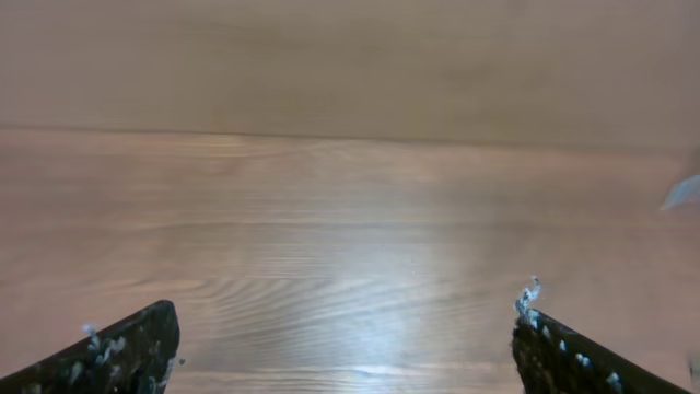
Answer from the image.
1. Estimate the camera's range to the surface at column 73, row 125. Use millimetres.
Roughly 591 mm
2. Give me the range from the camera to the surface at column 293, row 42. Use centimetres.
Roughly 45.5 cm
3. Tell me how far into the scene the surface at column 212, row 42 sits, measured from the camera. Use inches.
Roughly 17.8 in
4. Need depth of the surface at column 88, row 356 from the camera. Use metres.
Roughly 0.064 m
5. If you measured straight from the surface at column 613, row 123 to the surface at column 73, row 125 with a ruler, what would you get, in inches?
Roughly 36.9 in
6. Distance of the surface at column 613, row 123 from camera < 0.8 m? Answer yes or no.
Yes
